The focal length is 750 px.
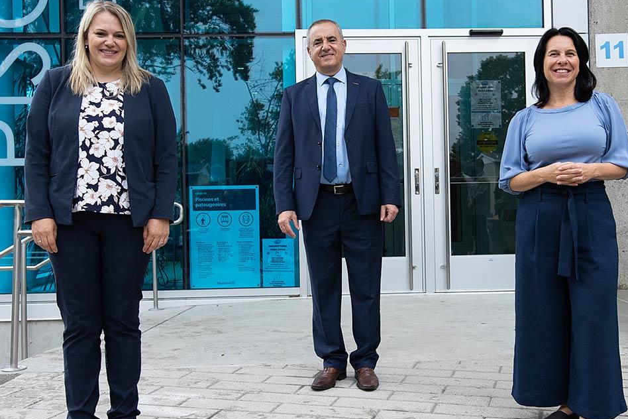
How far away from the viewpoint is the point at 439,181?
7880 mm

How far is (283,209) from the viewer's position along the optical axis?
13.8ft

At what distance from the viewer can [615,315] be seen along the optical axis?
3.12m

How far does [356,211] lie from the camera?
4.17 m

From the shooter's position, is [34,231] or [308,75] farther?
[308,75]

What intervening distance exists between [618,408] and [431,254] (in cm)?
482

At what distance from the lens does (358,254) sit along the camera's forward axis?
4.18m

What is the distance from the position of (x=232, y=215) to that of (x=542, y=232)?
5073 millimetres

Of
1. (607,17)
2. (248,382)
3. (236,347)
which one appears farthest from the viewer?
(607,17)

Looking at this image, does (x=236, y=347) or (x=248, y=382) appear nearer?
(x=248, y=382)

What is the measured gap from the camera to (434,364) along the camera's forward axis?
4650 millimetres

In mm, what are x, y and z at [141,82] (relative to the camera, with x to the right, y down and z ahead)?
(-735, -540, 3232)

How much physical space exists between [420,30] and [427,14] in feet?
0.68

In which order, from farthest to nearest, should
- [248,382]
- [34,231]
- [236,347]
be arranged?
[236,347], [248,382], [34,231]

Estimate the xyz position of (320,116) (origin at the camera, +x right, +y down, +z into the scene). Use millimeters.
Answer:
(36, -524, 4258)

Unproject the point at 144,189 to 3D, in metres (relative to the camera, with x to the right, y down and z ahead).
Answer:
(-0.69, -0.08, 3.11)

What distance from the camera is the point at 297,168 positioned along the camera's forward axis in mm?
4228

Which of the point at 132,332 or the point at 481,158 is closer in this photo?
the point at 132,332

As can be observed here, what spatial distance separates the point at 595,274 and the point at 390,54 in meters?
5.20

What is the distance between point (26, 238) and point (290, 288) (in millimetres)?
3282

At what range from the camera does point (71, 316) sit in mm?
3065

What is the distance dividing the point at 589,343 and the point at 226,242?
208 inches

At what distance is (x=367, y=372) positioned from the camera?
4075 mm
